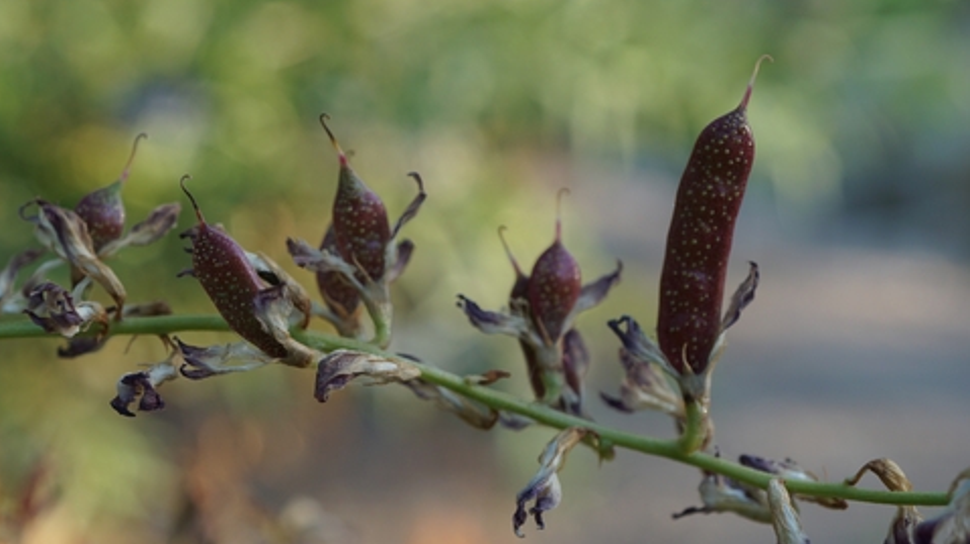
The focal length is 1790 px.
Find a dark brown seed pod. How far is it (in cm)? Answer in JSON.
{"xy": [703, 235], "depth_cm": 11.7}
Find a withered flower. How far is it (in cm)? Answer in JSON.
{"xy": [547, 320], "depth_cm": 12.6}
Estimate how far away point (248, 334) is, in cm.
11.4
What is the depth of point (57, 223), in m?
0.12
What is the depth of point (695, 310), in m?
0.12
